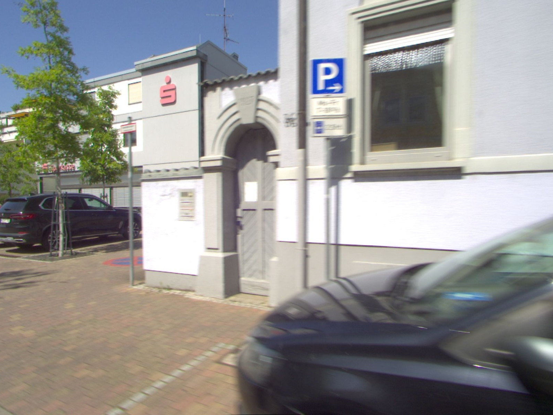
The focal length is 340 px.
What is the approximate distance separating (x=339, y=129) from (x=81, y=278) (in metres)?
5.44

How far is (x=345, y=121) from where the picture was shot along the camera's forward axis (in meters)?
4.02

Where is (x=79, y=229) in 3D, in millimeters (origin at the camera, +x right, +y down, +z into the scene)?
(-6606, 710, 11139)

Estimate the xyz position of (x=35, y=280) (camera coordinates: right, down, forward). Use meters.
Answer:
(-4.49, 1.31, 6.15)

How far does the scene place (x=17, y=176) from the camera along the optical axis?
16.6 m

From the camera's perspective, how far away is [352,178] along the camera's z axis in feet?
14.1

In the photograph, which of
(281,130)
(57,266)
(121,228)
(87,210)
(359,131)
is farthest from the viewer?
(121,228)

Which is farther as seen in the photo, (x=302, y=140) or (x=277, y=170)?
(x=277, y=170)

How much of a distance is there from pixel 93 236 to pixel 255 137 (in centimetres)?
1082

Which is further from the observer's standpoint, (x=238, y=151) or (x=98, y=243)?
(x=98, y=243)

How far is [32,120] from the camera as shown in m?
8.50

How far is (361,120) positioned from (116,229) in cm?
1092

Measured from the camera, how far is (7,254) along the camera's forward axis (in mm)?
9307

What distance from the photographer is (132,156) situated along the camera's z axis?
21.2 metres

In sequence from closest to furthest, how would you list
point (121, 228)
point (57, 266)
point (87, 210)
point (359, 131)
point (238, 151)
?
point (359, 131), point (238, 151), point (57, 266), point (87, 210), point (121, 228)

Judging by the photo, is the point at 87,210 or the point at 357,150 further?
the point at 87,210

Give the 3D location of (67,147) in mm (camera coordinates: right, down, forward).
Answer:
(-6149, -1712, 9814)

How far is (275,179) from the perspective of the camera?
4.81 metres

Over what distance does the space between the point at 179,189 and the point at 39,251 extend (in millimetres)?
6945

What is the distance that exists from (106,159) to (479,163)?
15.7 m

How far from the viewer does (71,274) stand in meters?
6.72

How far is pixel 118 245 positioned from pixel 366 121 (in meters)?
9.64

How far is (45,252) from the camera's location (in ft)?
31.7
